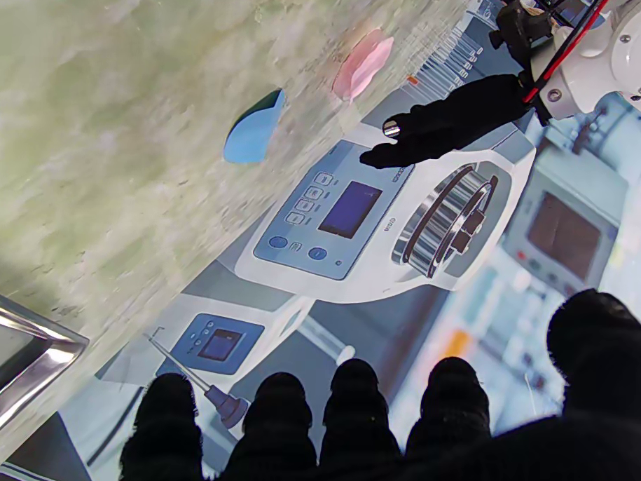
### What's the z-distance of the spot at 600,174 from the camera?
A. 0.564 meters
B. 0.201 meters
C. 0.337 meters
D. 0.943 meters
D.

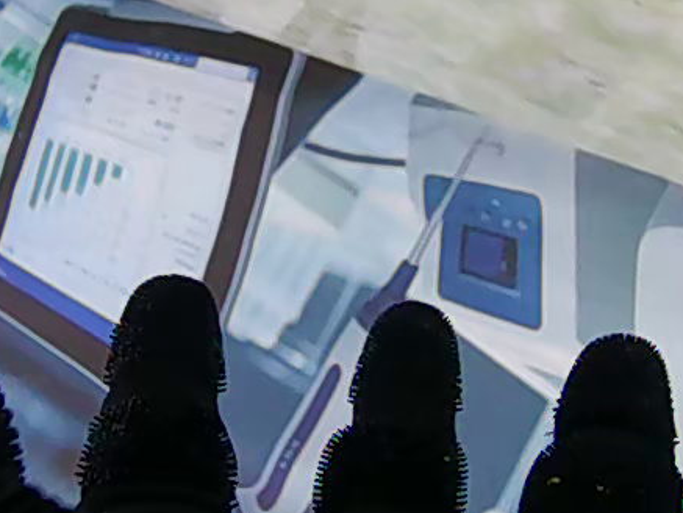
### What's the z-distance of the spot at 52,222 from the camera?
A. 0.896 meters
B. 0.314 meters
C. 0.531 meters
A.

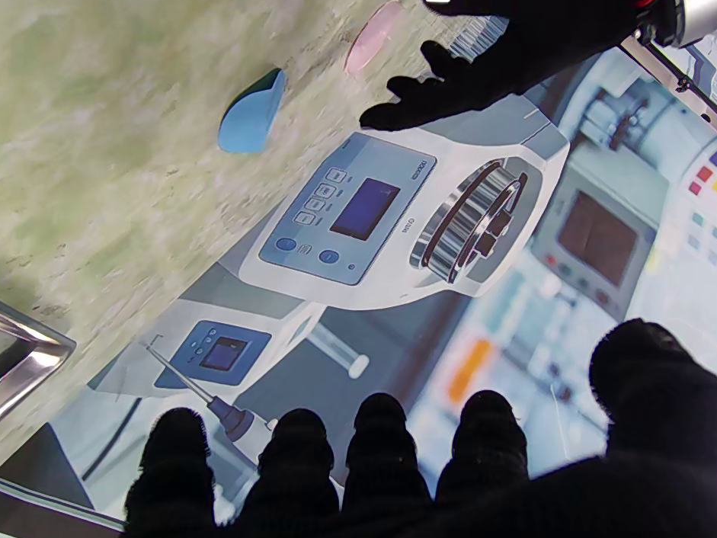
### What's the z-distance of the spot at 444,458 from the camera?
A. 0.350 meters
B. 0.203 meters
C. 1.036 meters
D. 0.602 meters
D.

